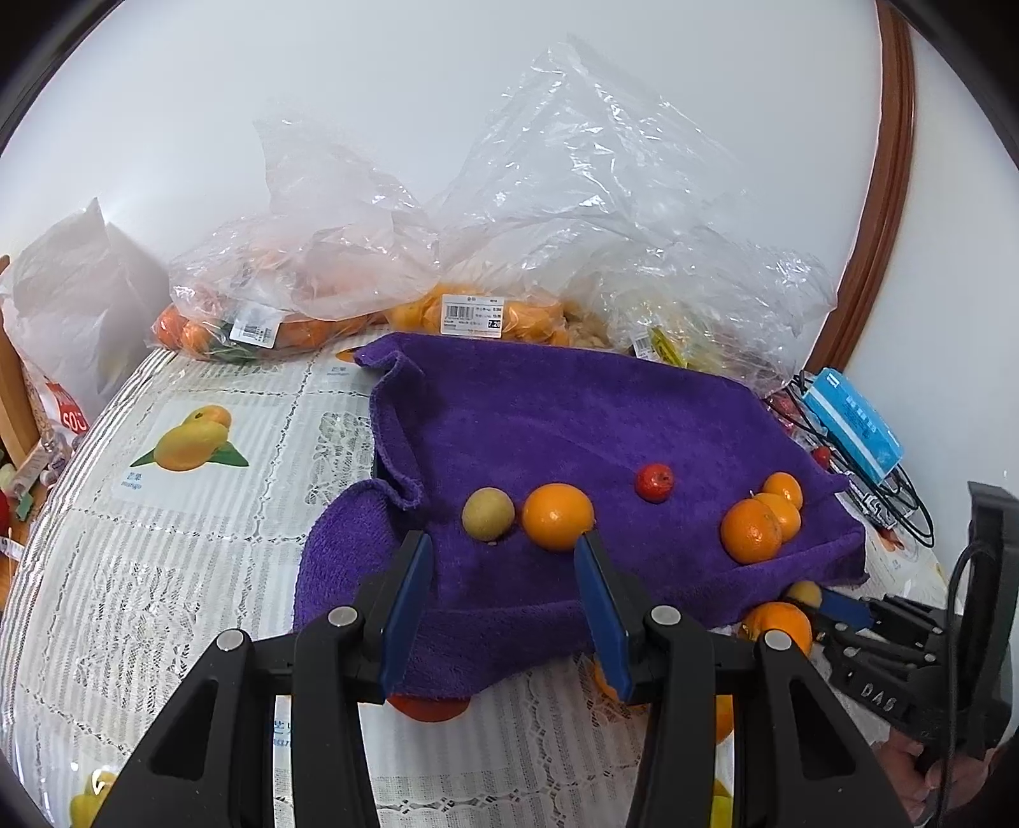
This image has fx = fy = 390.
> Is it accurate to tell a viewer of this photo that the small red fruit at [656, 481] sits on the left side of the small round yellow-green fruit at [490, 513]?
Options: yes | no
no
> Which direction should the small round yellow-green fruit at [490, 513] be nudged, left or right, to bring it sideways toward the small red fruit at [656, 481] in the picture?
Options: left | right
right
